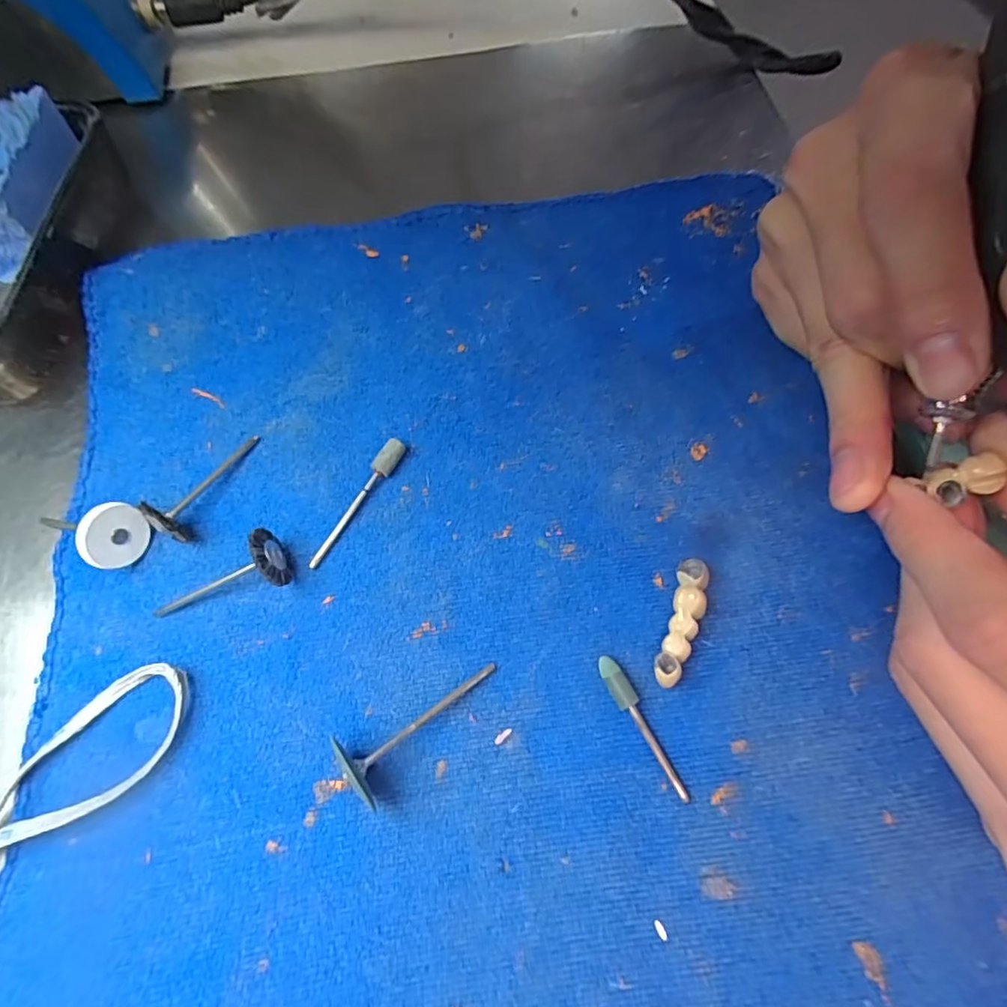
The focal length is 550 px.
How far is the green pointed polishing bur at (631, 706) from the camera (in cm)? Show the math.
Endpoints: (602, 655), (686, 803)
Actual size ≈ 4.6 cm
Size in the image = sqrt((686 - 602)^2 + (803 - 655)^2) = 170 px
Distance from the camera = focal length * actual size / size in the image = 550 * 4.6 / 170 = 14.9 cm
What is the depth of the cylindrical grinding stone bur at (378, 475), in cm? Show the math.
Endpoints: (401, 441), (309, 569)
Actual size ≈ 5.1 cm
Size in the image = sqrt((401 - 309)^2 + (569 - 441)^2) = 158 px
Distance from the camera = focal length * actual size / size in the image = 550 * 5.1 / 158 = 17.8 cm
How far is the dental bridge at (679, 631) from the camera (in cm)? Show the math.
Endpoints: (699, 559), (666, 689)
Actual size ≈ 3.9 cm
Size in the image = sqrt((699 - 666)^2 + (689 - 559)^2) = 134 px
Distance from the camera = focal length * actual size / size in the image = 550 * 3.9 / 134 = 16.0 cm
